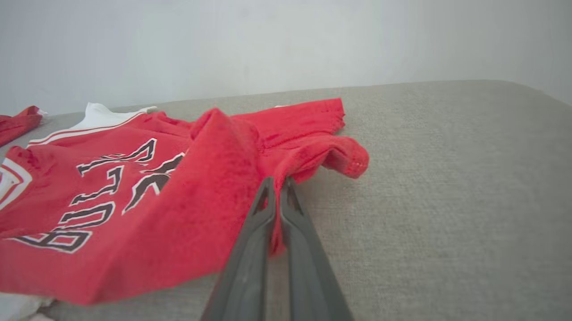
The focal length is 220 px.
Along the camera's viewing axis, point (283, 279) is 12.8 centimeters out.
From the lens, point (458, 187) is about 16.6 centimeters away.
Looking through the camera, point (437, 29) is about 41.2 centimeters away.
Looking at point (457, 190) and point (62, 151), the camera sits closer to point (457, 190).
As the crow flies, point (522, 197) to point (435, 225) is 7.8 centimeters.
The direct distance between point (458, 187) and point (62, 151) works out to 38.5 centimeters.
